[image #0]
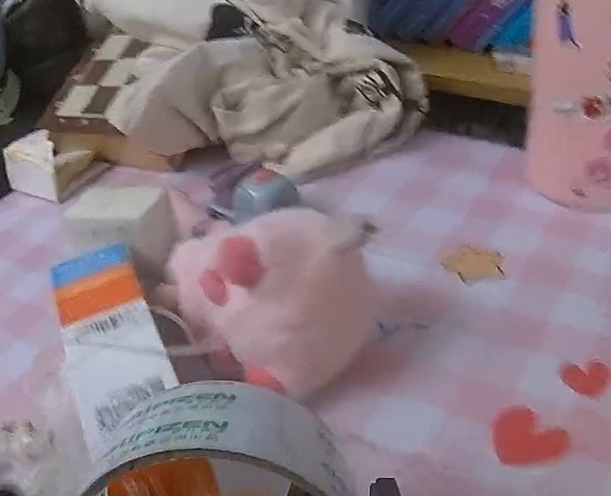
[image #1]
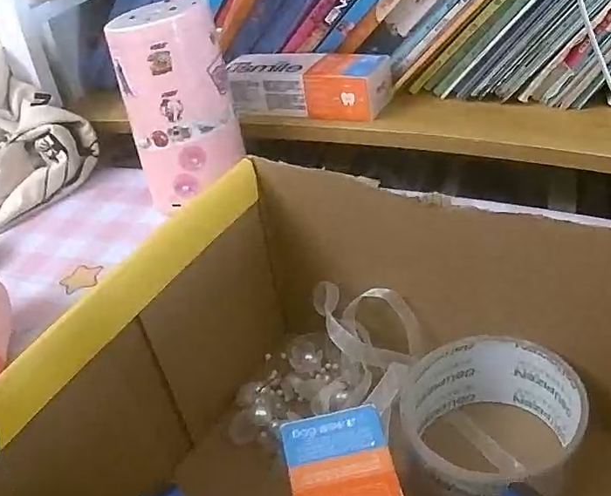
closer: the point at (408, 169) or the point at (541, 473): the point at (541, 473)
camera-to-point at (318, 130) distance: 52.8 cm
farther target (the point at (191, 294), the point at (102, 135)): the point at (102, 135)
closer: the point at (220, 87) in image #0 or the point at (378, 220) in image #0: the point at (378, 220) in image #0
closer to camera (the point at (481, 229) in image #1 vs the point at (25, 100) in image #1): the point at (481, 229) in image #1
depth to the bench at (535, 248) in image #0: 36.6 cm
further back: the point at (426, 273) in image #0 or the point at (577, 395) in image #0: the point at (426, 273) in image #0
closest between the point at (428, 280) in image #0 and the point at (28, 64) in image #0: the point at (428, 280) in image #0
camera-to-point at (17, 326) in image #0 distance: 36.6 cm
